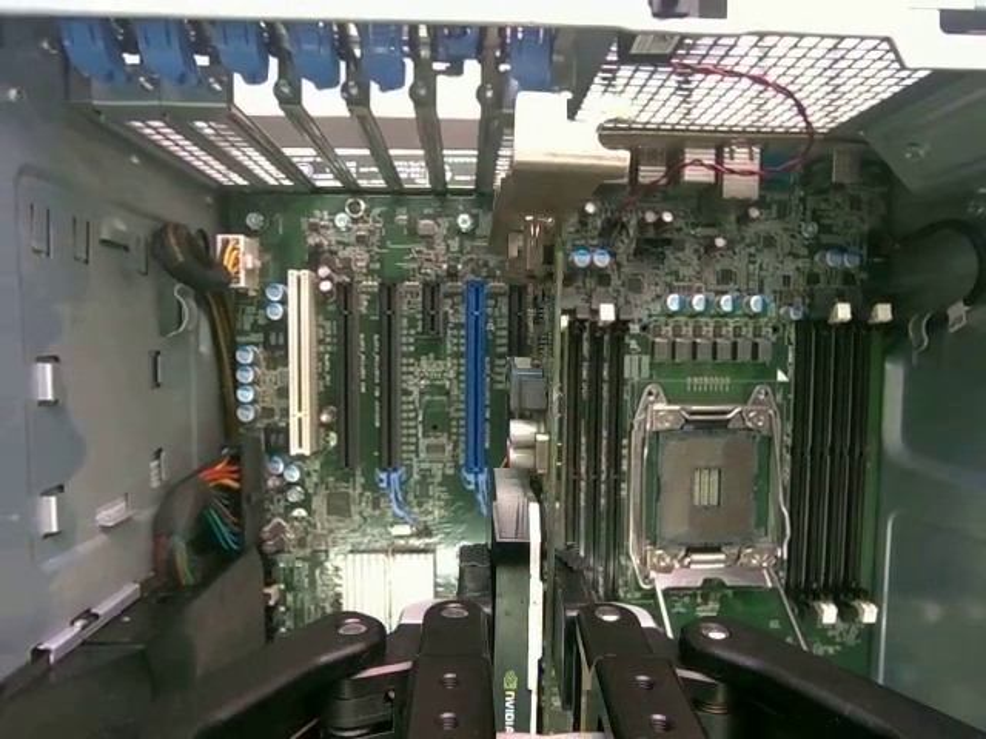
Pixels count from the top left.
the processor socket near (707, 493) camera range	30 cm.
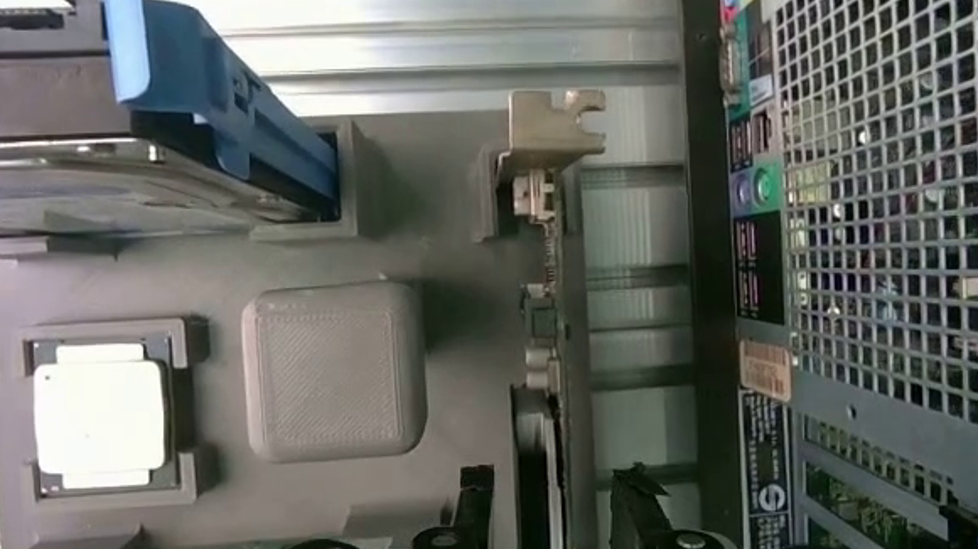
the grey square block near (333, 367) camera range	11 cm.
